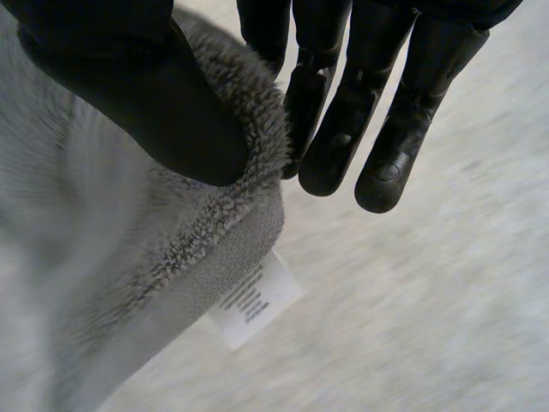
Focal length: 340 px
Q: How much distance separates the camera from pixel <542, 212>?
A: 58.0 cm
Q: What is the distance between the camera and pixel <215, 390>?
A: 50.6 cm
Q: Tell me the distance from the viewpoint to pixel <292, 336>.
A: 52.9 cm
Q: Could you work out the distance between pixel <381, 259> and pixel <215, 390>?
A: 32.6 cm
